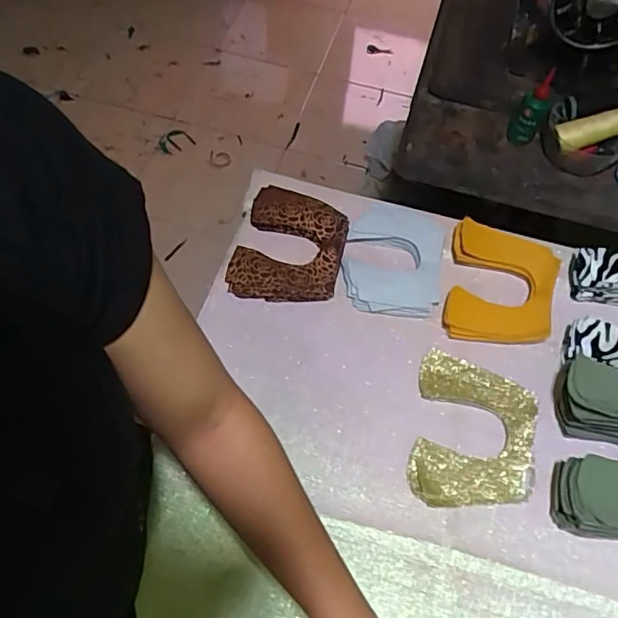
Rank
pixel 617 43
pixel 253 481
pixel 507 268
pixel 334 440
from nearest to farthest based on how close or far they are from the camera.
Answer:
pixel 253 481 < pixel 334 440 < pixel 507 268 < pixel 617 43

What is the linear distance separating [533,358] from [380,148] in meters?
1.267

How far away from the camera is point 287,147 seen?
1849 millimetres

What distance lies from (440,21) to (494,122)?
35.1 centimetres

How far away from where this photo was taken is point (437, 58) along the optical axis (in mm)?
1103

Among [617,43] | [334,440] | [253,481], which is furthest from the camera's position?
[617,43]

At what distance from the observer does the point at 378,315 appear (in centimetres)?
69.0

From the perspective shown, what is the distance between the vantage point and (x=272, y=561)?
0.400m

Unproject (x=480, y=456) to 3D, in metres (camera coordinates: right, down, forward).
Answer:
(0.187, 0.160, 0.600)

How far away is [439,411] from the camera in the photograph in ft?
2.070

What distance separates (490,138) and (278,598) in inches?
28.01

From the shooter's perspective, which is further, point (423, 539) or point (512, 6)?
point (512, 6)

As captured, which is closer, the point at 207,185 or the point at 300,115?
the point at 207,185

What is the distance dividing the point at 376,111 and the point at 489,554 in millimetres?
1859

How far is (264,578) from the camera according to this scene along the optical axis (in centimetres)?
53.7

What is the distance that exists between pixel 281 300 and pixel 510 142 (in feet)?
1.520

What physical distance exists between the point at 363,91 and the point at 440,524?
1.875m

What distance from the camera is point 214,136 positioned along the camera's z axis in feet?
6.310

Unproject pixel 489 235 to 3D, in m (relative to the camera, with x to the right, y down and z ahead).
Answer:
(0.241, -0.099, 0.738)

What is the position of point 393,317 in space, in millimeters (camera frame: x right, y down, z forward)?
(106, 11, 689)

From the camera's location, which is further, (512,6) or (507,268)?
(512,6)

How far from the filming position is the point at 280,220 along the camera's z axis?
734mm

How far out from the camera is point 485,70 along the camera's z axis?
3.152ft
